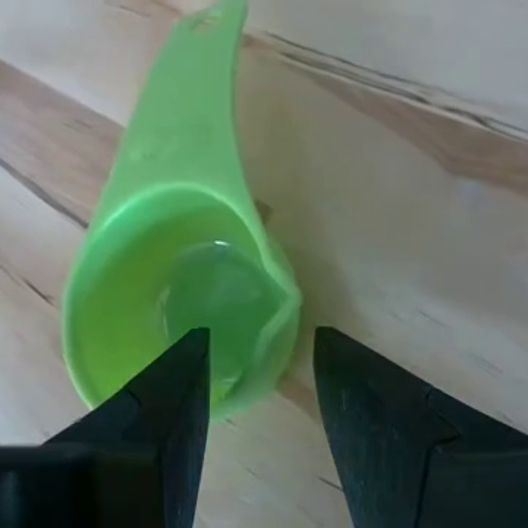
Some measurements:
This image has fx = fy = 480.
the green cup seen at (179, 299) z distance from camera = 14.8cm.
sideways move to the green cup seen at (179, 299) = Left: 2.4cm.
